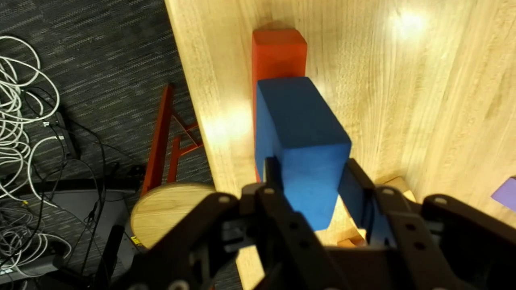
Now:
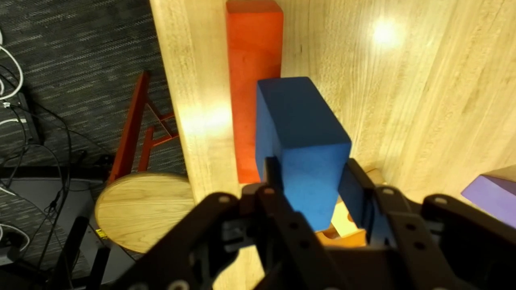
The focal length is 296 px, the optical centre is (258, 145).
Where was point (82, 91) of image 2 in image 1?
[113, 107]
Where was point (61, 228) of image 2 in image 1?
[99, 236]
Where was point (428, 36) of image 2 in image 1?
[443, 48]
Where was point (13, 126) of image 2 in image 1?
[52, 143]
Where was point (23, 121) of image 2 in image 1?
[61, 137]
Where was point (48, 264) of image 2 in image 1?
[90, 270]
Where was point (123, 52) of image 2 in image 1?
[148, 67]
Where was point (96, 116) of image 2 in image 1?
[126, 129]
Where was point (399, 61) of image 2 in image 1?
[415, 74]
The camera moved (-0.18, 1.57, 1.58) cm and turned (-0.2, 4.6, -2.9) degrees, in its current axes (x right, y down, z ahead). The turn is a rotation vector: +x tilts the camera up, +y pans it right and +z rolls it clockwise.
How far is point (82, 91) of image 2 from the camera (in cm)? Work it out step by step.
Match in image 1: (113, 107)
Lens distortion: small
Without the rotation = (113, 107) rotated by (0.2, -4.6, 2.9) degrees = (84, 96)
Parallax in y = 96 - 91 = 5 px, too small to triangulate
Depth ~ 125.3 cm
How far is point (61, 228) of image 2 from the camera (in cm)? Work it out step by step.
Match in image 1: (99, 236)
Lens distortion: small
Without the rotation = (99, 236) rotated by (0.2, -4.6, 2.9) degrees = (62, 230)
Parallax in y = 230 - 228 = 2 px, too small to triangulate
Depth ~ 153.3 cm
